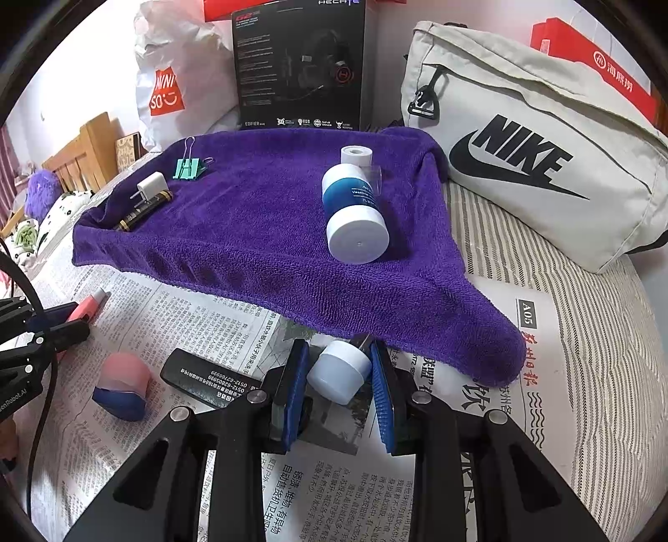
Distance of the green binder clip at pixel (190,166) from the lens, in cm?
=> Looks like 24.2 cm.
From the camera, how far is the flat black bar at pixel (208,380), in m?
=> About 0.104 m from the camera.
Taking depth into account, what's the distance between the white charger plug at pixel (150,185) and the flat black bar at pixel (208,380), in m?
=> It's about 0.231 m.
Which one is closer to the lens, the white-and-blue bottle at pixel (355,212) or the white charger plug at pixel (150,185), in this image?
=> I'd say the white-and-blue bottle.
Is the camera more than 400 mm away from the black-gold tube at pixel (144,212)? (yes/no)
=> no
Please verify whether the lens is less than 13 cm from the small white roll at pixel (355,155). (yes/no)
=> no
